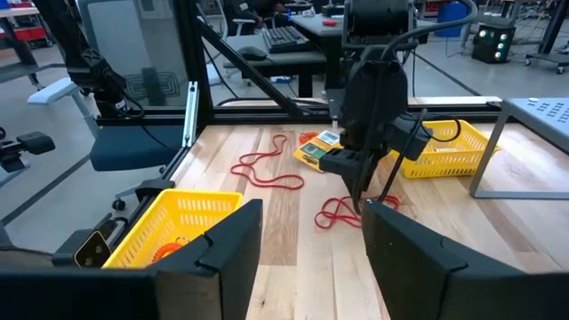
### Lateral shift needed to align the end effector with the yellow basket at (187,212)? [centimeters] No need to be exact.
Left: 14 cm.

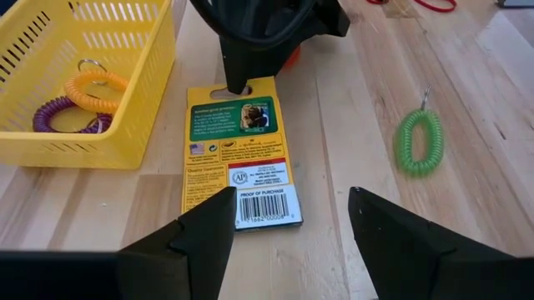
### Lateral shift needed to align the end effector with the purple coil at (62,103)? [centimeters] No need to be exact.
Left: 17 cm.

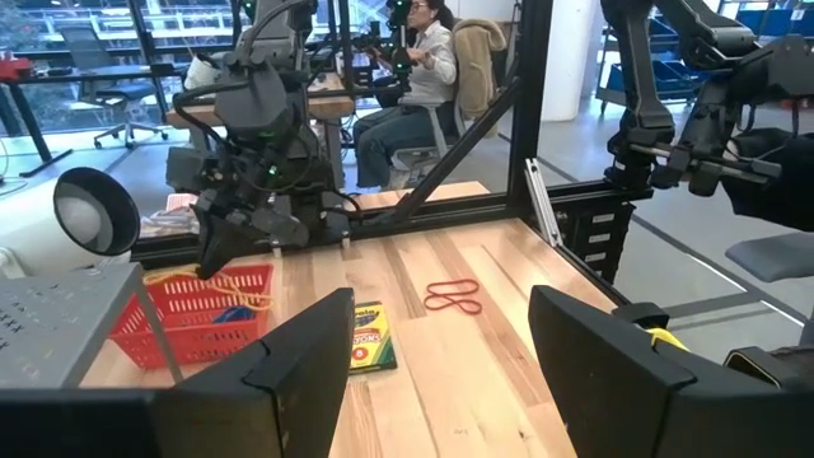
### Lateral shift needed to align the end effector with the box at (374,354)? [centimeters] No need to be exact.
Left: 5 cm.

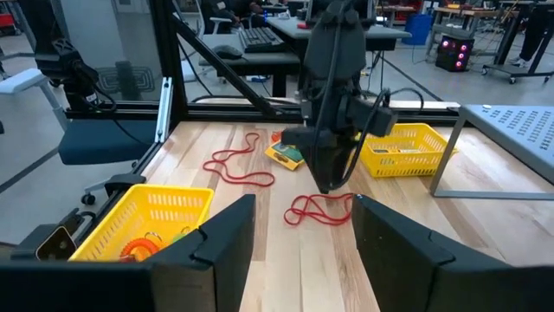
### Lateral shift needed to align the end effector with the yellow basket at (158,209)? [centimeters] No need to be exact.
Left: 17 cm.

